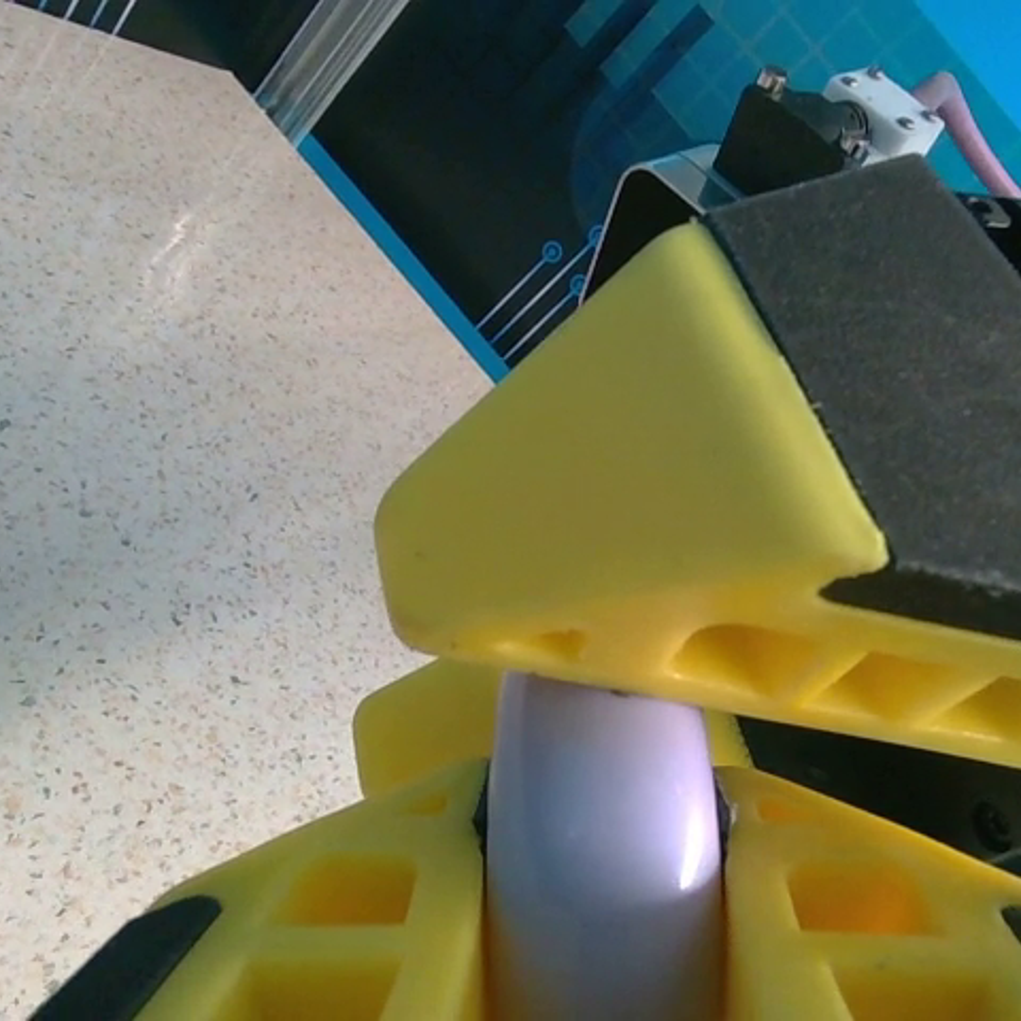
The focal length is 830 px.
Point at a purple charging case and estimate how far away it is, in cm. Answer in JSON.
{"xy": [609, 875], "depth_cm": 6.2}
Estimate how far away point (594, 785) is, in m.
0.065
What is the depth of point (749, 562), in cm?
5.4
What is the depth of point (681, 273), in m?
0.065
